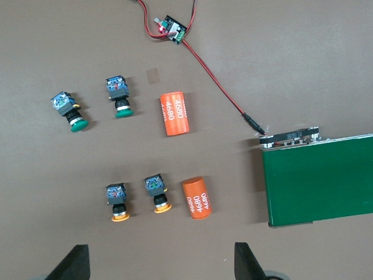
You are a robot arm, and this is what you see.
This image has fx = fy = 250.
Operator: What lateral offset separates the long dark-green conveyor belt near column 323, row 179 from the gripper's fingertips?
Robot: Right by 0.279 meters
Operator: What distance lies between the small circuit board near column 171, row 29 and the tips of the gripper?
Robot: Roughly 0.444 meters
Operator: Moving forward 0.7 meters along where it's aimed, does the hand stay short of the long dark-green conveyor belt near column 323, row 179? True or false?
Robot: False
